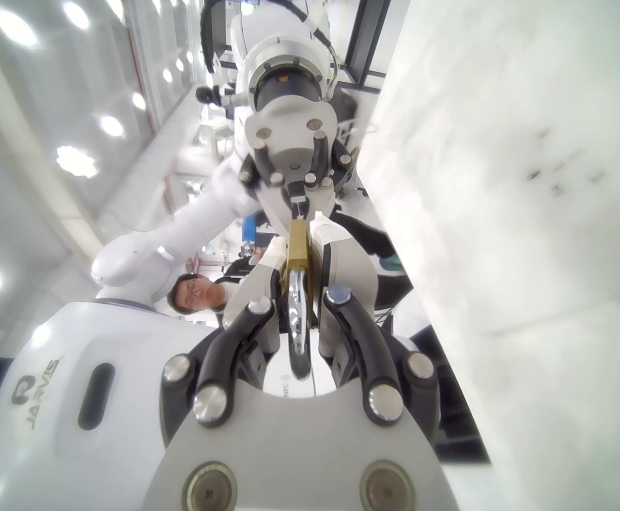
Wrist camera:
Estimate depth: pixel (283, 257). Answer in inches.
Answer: 4.6 in
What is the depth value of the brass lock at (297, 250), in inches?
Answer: 4.4 in
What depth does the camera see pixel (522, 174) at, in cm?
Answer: 19.6 cm
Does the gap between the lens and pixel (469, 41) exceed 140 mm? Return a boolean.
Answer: True
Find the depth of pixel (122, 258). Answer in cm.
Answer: 40.2 cm
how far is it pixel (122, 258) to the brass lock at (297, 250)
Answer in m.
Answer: 0.430 m
